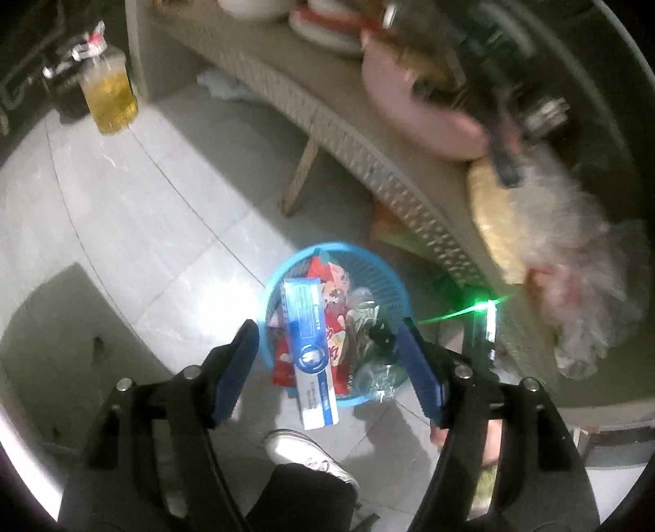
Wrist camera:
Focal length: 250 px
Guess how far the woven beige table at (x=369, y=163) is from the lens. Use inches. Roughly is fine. 11
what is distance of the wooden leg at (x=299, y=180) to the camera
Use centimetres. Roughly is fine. 47
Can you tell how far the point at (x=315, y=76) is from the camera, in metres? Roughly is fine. 0.28
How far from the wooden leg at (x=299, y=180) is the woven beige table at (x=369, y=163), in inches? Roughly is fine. 9
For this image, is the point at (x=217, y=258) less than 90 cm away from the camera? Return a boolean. True
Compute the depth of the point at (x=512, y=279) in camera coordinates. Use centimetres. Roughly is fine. 27
